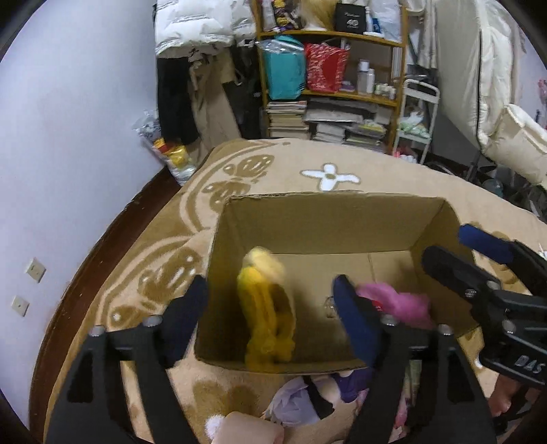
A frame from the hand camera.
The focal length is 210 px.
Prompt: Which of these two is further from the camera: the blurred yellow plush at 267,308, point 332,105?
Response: point 332,105

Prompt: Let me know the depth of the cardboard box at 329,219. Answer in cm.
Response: 21.0

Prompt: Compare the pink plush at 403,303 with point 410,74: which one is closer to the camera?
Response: pink plush at 403,303

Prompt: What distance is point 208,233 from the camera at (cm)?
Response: 31.0

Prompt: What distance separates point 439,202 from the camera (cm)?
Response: 17.6

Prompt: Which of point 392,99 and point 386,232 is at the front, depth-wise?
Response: point 386,232

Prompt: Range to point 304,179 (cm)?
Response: 37.8

